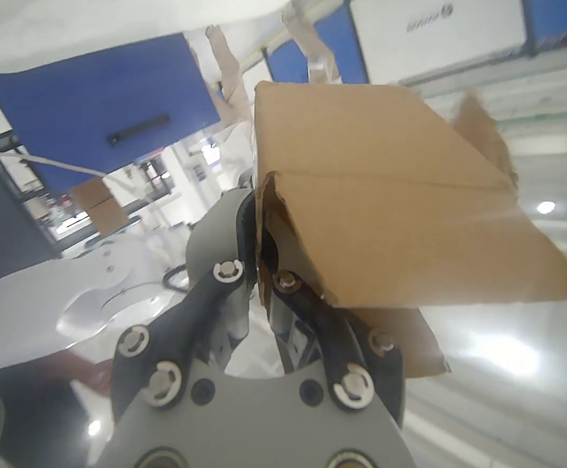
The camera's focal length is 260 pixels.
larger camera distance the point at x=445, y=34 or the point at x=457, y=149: point at x=445, y=34
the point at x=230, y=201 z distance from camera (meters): 0.12
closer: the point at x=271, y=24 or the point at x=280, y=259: point at x=280, y=259
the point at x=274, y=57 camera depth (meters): 3.41
